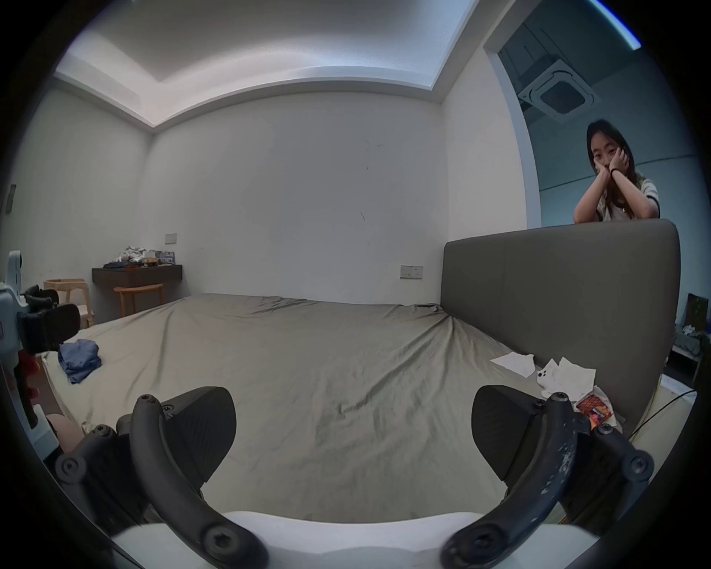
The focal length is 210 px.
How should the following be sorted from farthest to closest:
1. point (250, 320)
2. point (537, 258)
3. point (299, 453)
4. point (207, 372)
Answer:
point (250, 320)
point (537, 258)
point (207, 372)
point (299, 453)

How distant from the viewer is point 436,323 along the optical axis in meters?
1.086

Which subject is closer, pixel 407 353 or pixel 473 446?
pixel 473 446

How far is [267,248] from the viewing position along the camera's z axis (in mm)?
1499

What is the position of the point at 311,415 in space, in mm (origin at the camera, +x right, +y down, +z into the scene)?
(-94, 277, 386)

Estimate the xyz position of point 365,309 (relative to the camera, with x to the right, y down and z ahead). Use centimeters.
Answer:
(6.6, 16.2, 138.1)

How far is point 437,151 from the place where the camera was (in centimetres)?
143.6

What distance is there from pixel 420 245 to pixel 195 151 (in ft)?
7.400

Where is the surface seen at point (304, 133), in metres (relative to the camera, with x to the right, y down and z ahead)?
(-0.416, -1.236, 1.394)

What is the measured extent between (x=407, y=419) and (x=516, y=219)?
0.945 metres

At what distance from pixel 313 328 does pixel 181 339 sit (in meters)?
0.590

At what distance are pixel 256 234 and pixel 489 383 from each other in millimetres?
1671

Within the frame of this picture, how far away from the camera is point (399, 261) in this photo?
153.5 cm

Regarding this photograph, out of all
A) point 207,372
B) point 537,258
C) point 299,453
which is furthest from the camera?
point 537,258

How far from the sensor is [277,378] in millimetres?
510

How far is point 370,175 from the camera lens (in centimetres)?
145.5

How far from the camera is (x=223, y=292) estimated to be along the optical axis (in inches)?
60.21

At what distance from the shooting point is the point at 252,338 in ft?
2.486

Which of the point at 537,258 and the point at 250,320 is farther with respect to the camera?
the point at 250,320

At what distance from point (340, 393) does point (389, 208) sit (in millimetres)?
1346

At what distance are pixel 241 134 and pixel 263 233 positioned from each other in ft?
3.254

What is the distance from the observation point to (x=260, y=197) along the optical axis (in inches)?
57.06
